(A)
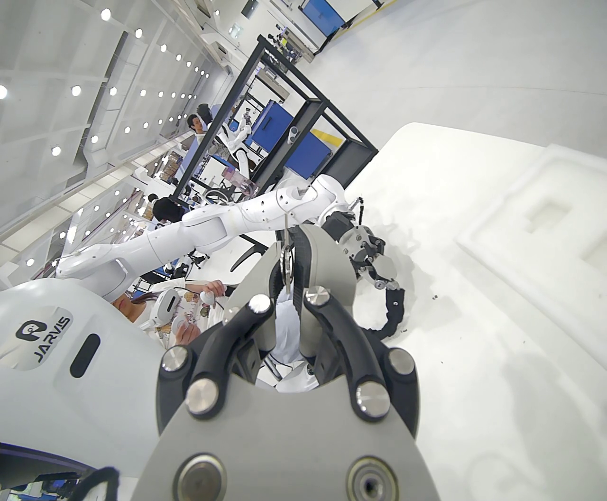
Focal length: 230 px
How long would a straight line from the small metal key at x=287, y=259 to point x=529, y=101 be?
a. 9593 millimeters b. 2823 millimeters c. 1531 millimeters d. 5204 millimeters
c.
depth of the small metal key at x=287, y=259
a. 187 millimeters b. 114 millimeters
b.
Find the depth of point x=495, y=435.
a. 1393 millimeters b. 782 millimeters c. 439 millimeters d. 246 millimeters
d.
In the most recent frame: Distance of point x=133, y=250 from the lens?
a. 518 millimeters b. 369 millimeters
a.
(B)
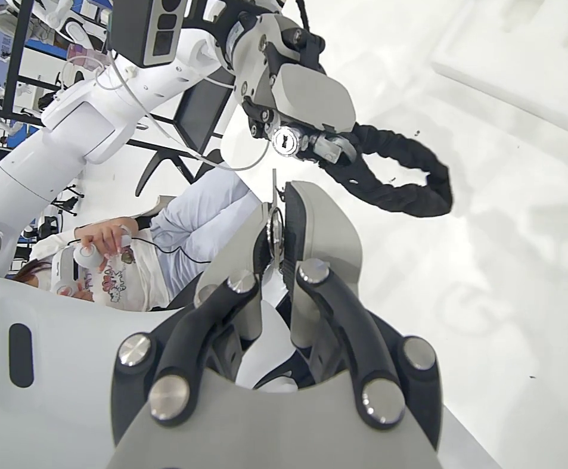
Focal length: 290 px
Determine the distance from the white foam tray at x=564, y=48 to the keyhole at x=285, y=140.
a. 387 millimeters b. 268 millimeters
a.
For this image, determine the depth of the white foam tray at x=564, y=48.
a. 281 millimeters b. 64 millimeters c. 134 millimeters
a.
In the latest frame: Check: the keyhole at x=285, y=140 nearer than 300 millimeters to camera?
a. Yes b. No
a.
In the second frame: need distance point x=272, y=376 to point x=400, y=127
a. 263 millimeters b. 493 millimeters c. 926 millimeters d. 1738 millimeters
b.
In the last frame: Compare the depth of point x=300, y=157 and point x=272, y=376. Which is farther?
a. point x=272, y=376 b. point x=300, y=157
a.
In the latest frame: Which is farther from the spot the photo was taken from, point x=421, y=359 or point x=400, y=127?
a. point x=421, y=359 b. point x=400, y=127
b.
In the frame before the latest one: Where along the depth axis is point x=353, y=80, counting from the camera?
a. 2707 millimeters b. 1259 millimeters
a.
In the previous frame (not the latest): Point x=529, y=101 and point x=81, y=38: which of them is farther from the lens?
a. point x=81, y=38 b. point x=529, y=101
a.
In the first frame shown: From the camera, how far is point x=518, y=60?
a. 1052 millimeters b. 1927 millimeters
a.
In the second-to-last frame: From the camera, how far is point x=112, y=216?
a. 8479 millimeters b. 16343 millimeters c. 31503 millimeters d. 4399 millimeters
d.
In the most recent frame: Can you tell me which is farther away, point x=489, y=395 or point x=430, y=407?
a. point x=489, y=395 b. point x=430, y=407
a.
